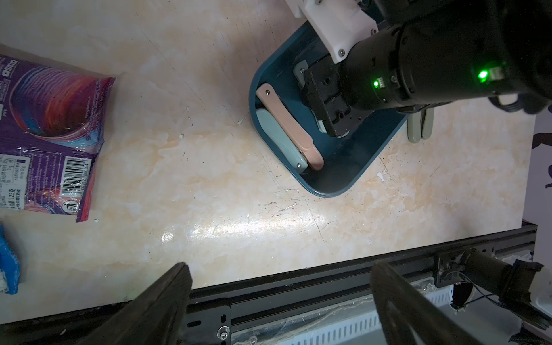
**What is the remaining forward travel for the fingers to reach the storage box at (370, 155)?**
0.159 m

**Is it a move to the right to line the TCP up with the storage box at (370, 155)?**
yes

